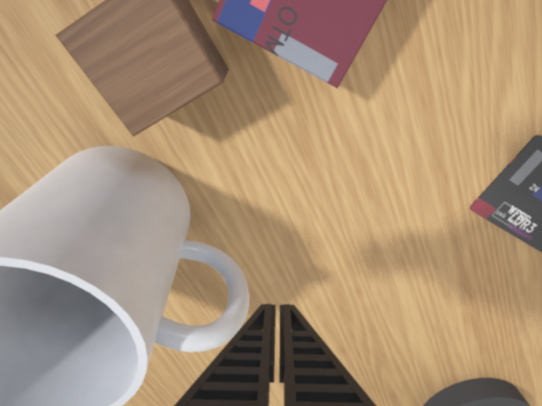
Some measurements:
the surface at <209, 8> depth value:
16.1 centimetres
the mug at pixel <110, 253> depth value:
12.1 centimetres
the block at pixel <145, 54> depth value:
13.0 centimetres
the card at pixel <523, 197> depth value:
21.4 centimetres
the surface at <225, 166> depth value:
19.6 centimetres
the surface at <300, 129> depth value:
18.9 centimetres
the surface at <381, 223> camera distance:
21.8 centimetres
